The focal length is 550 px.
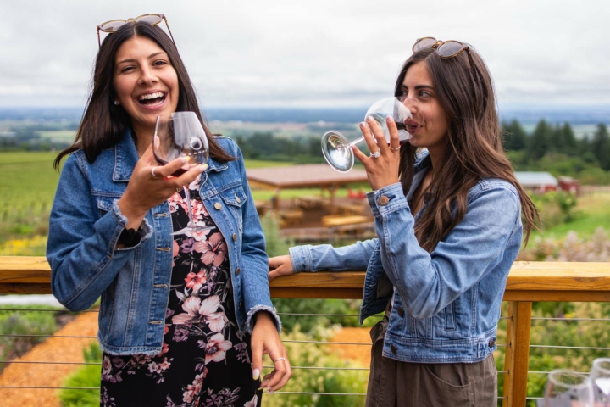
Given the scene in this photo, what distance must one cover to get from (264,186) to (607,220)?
14095 mm

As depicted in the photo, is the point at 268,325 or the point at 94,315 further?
the point at 94,315

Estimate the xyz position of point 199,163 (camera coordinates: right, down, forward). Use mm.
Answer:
(-263, -100, 1362)

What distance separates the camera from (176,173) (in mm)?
1307

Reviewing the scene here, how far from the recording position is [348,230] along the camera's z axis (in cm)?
2169

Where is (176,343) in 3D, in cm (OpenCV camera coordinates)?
(-37, 40, 157)

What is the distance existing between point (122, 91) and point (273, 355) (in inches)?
34.0

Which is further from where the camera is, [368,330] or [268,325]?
[368,330]

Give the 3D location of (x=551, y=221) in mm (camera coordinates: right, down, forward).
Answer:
(8337, 615, 18453)

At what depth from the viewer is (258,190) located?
1035 inches

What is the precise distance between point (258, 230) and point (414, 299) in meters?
0.60

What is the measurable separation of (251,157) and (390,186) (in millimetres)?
33710

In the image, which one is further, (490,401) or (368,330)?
(368,330)

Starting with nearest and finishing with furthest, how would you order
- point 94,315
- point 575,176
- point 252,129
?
1. point 94,315
2. point 575,176
3. point 252,129

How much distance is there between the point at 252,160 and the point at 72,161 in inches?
1300

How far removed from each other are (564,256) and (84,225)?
7.90 meters

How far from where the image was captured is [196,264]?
1.58m

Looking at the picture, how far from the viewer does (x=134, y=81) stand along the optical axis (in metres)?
1.55

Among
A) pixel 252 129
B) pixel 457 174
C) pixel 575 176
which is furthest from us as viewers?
pixel 252 129

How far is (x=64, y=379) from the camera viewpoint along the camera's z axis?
5.16 metres

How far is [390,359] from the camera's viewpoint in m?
1.67

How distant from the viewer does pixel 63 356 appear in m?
7.54

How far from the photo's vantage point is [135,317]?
1.52 meters
